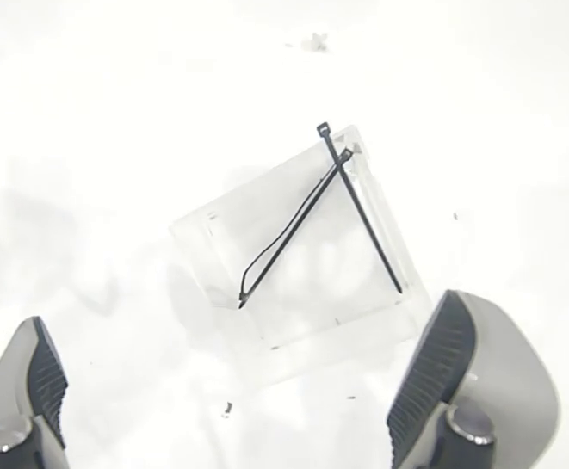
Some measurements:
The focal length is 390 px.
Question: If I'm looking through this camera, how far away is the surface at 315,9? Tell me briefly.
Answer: Roughly 0.206 metres.

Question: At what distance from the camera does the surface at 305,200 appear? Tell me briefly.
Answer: Maybe 0.212 metres.

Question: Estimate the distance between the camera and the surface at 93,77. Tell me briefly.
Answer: That's 0.221 metres.

